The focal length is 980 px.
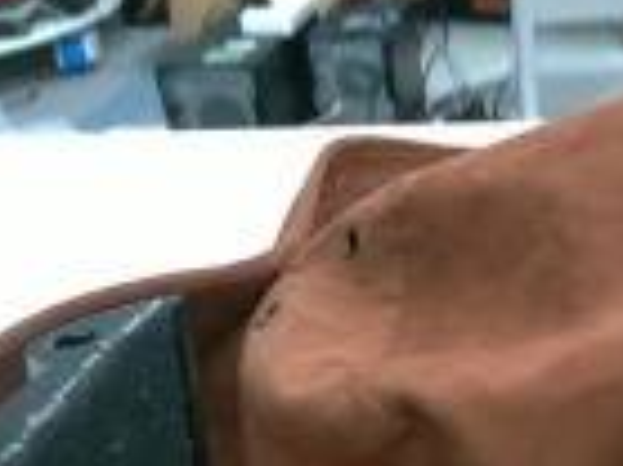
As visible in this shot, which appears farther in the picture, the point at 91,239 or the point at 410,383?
the point at 91,239

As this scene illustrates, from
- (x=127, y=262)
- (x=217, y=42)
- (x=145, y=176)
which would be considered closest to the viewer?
(x=127, y=262)

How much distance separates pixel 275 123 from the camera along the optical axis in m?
1.77

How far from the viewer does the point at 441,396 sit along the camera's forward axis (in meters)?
0.17

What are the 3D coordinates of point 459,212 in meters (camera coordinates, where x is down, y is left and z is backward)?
(-0.005, -0.033, -0.213)

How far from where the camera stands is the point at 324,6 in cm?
198.9

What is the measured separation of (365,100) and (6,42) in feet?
4.74

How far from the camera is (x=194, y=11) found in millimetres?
2859

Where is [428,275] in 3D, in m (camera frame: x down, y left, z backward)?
(0.010, -0.026, -0.220)

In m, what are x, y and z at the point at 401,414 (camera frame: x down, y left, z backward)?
(0.033, -0.016, -0.175)

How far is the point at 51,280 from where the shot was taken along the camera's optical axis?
1.414 feet

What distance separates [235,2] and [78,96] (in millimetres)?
1087

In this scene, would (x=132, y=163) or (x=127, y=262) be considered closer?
(x=127, y=262)

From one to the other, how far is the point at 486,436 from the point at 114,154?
42.8 cm

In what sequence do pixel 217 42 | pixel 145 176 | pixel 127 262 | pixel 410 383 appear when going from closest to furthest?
pixel 410 383, pixel 127 262, pixel 145 176, pixel 217 42

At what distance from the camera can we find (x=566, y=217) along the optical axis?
7.55 inches

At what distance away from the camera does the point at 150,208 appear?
48.6 centimetres

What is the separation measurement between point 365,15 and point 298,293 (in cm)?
174.8

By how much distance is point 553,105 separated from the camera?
237.2 cm

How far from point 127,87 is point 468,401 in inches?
111.60

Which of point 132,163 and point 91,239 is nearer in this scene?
point 91,239

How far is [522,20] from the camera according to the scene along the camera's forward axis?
1906mm

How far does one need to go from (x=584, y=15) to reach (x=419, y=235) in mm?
1847
